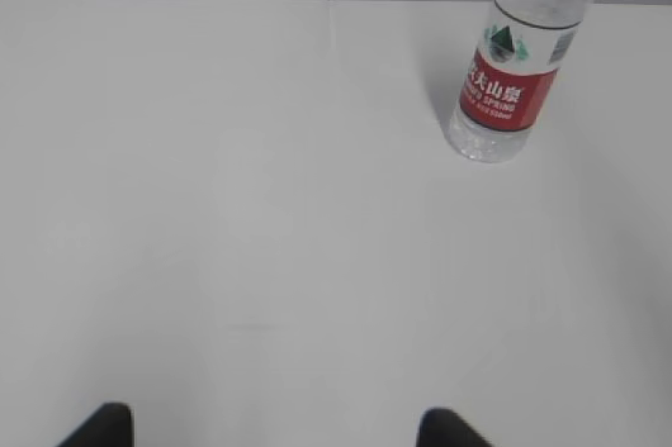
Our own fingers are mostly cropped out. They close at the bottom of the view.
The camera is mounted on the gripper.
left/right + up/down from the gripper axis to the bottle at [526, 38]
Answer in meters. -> right by 0.169 and up by 0.067
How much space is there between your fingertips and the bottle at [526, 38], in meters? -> 0.396
